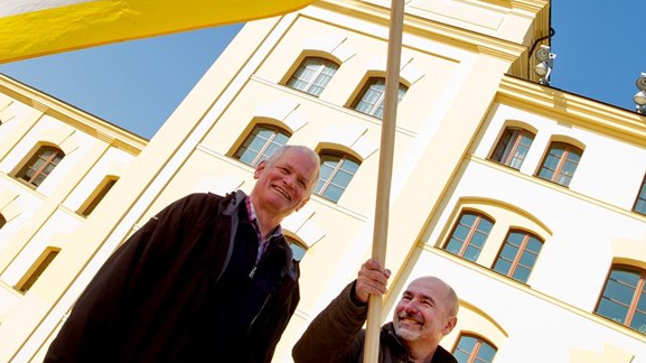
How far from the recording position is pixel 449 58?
16163 millimetres

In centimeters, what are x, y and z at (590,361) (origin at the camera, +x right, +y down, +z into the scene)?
(472, 317, 1134)

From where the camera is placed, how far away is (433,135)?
48.1ft

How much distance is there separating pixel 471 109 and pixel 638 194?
3.97 meters

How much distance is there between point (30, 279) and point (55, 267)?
491 centimetres

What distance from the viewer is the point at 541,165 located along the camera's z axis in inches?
552

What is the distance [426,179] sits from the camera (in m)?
13.9

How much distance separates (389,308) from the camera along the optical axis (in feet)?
41.0

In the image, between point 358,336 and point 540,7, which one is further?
point 540,7

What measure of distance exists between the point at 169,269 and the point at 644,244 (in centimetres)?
1181

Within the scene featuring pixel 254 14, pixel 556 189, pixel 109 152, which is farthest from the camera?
pixel 109 152

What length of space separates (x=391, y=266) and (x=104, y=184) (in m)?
12.1

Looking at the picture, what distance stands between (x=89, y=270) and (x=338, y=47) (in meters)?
8.26

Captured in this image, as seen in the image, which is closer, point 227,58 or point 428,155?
point 428,155

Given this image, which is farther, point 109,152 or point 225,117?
point 109,152

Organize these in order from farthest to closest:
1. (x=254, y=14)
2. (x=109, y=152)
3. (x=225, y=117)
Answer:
(x=109, y=152)
(x=225, y=117)
(x=254, y=14)

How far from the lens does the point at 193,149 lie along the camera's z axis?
16.1 m

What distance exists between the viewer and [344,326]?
3.34 metres

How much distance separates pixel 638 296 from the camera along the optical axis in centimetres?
1214

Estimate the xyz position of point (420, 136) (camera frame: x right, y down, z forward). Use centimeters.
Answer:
(225, -105, 1488)

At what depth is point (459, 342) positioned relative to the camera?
1214cm

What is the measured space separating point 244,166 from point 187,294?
40.9 ft

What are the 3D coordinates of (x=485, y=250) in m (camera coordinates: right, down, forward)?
(3.28, 1.39, 13.01)
